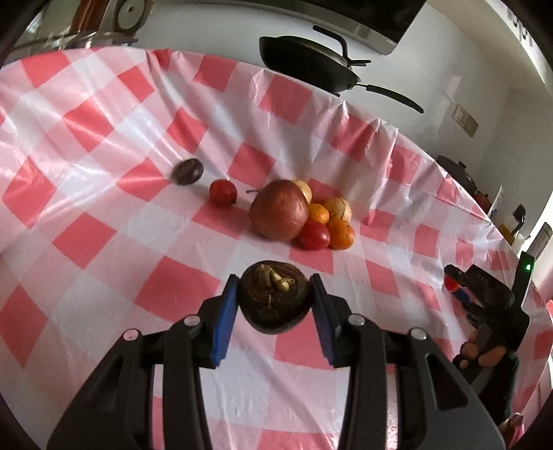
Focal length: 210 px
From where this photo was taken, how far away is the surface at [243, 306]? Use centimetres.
10.4 cm

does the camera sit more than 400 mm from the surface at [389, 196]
no

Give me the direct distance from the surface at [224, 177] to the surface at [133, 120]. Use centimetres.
15.7 cm

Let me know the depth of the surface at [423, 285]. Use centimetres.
29.3 cm

